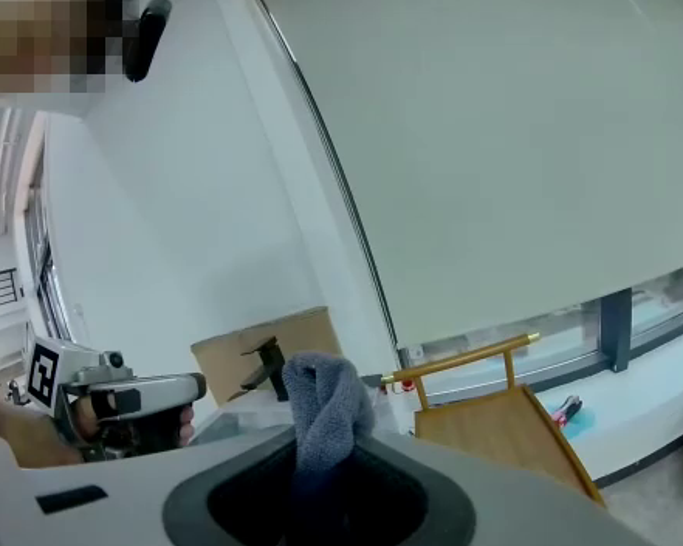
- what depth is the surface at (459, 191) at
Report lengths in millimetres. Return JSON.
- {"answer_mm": 692}
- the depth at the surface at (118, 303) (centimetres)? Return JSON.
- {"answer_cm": 96.8}
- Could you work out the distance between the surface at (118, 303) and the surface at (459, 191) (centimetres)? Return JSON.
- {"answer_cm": 166.5}
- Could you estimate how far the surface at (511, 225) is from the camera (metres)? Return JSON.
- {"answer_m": 0.654}
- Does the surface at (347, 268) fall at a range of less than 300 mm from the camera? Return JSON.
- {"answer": false}
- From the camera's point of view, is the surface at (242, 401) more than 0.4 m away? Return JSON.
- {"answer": true}
